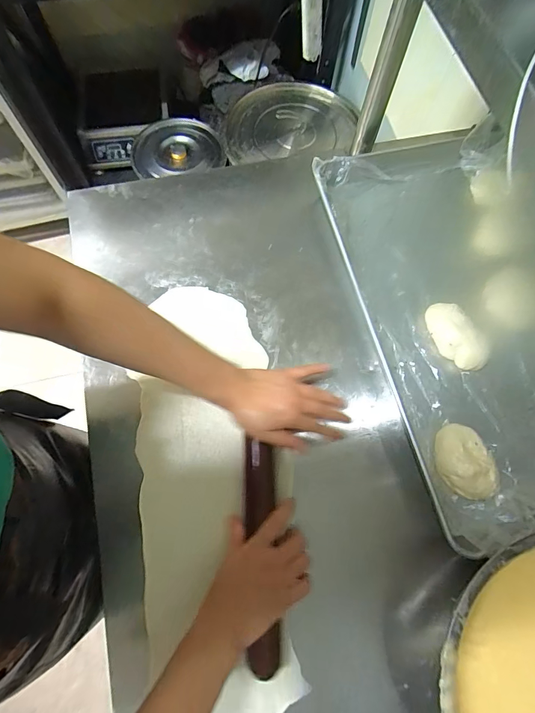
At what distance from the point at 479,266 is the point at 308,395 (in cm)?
38.4

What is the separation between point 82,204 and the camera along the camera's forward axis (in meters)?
0.62

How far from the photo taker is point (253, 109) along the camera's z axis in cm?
122.1

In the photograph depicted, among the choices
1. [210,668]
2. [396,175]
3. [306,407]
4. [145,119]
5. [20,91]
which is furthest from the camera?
[145,119]

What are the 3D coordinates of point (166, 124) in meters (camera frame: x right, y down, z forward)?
(-0.365, -0.841, 1.324)

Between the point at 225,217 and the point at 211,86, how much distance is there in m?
1.20

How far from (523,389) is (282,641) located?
1.519ft

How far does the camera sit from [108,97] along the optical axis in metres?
1.46

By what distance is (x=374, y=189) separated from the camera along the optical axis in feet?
2.05

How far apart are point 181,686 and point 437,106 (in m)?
1.24

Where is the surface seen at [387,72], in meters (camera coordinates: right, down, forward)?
(0.172, -0.407, 0.523)

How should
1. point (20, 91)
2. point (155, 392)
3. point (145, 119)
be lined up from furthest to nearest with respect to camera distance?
point (145, 119)
point (20, 91)
point (155, 392)

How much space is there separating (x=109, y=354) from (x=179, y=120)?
1279 mm

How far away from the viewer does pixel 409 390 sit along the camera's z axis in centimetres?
51.7

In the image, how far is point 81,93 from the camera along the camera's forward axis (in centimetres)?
142.5

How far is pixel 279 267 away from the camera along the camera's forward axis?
0.59 meters

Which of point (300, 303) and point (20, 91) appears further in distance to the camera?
point (20, 91)

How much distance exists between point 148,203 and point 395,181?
1.401 feet

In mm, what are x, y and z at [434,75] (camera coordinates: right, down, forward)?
(394, -664, 862)

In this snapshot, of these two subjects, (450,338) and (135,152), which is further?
(135,152)

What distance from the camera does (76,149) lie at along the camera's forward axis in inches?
57.40

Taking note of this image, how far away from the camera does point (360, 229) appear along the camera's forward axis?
0.61 meters

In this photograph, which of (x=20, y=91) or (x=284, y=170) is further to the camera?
(x=20, y=91)
